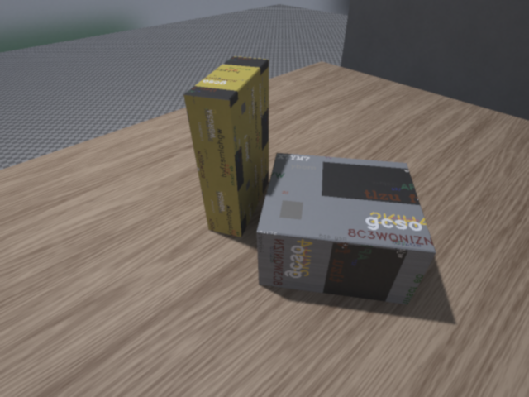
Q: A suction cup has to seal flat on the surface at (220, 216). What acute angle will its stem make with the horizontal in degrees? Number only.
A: 0
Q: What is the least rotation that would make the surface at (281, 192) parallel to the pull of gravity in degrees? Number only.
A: 90
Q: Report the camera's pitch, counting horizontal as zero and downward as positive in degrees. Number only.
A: 41
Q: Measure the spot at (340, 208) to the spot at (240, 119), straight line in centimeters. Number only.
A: 9
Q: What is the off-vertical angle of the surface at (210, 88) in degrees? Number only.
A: 90
